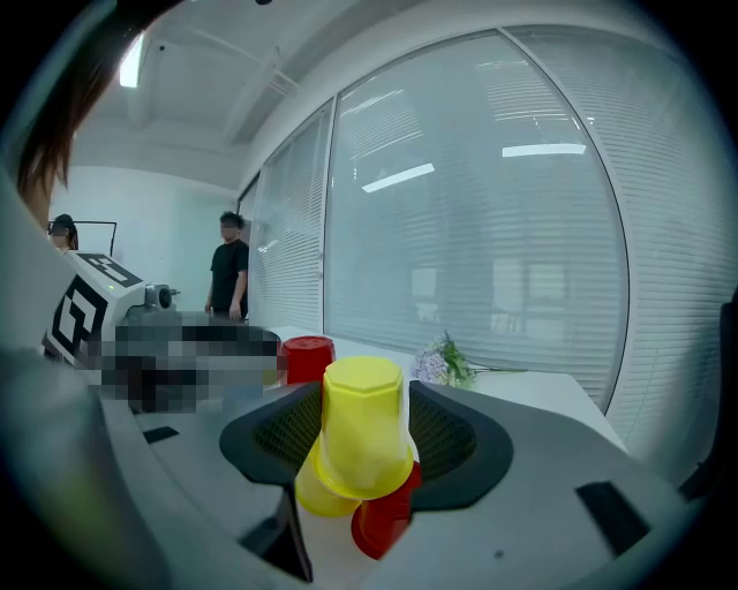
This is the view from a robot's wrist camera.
[request] Which is closer to the camera if you compare pixel <528, 326> and the yellow cup @ <362, 426>? Return JSON.
[reply] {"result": "yellow cup @ <362, 426>"}
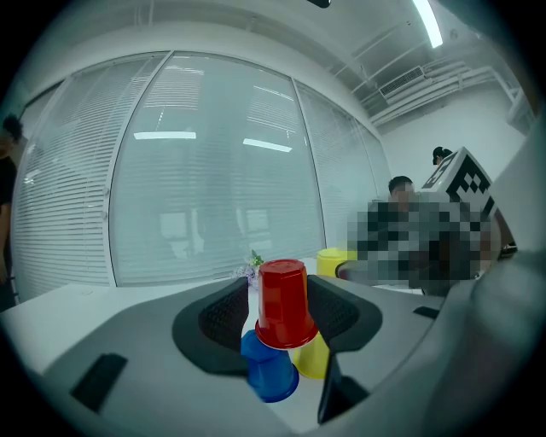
[request] Which is closer to the camera if you compare pixel <277, 222> and pixel <238, 284>? Return JSON.
[reply] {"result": "pixel <238, 284>"}
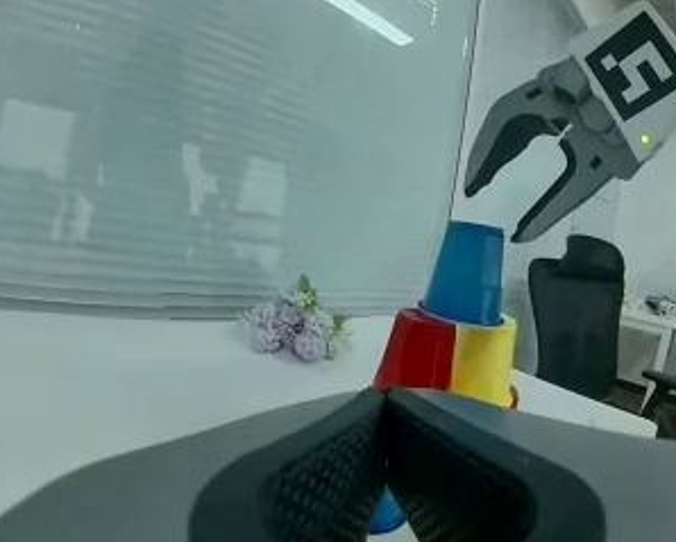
[request] Which is closer to the camera if you compare the office chair @ <572, 300> and pixel <132, 268>? Return JSON.
[reply] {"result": "pixel <132, 268>"}
